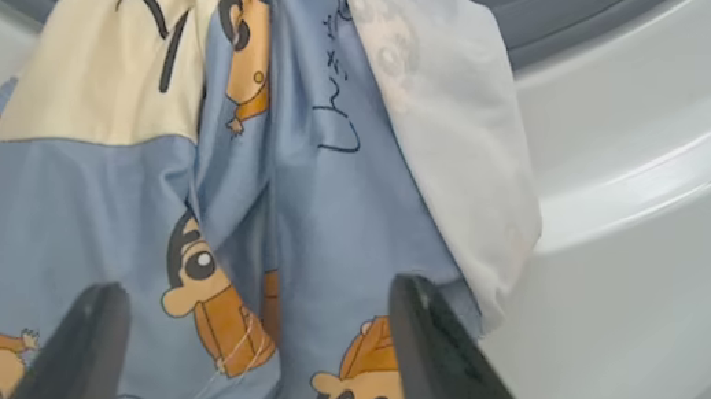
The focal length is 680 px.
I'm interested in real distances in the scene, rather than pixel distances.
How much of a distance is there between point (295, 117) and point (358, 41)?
0.029 metres

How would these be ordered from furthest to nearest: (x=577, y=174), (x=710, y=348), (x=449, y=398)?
(x=710, y=348)
(x=577, y=174)
(x=449, y=398)

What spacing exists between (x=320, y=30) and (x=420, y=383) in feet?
0.399

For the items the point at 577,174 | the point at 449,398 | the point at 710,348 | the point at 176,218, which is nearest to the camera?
the point at 449,398

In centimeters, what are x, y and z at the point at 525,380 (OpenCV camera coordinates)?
(8.5, 9.3, 36.2)

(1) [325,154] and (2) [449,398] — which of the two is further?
(1) [325,154]

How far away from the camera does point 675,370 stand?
0.379 meters

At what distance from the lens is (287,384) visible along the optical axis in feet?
0.652

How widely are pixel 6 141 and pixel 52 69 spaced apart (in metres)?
0.024

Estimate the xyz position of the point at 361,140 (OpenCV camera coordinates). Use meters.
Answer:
(0.001, -0.016, 0.190)

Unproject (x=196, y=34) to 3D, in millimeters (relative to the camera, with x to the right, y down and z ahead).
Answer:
(-44, -45, 182)

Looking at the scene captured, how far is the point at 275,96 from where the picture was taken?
18.4 centimetres

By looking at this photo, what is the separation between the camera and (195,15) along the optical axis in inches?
7.19

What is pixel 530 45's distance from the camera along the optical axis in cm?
22.7

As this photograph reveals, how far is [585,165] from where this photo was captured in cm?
27.2

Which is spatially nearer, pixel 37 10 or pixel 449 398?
pixel 449 398

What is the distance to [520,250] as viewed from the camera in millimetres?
231

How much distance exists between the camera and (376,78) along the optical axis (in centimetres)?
19.1

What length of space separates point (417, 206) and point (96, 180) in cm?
9.2

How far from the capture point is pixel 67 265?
0.596ft

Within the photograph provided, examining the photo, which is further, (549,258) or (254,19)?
(549,258)

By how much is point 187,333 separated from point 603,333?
0.230m
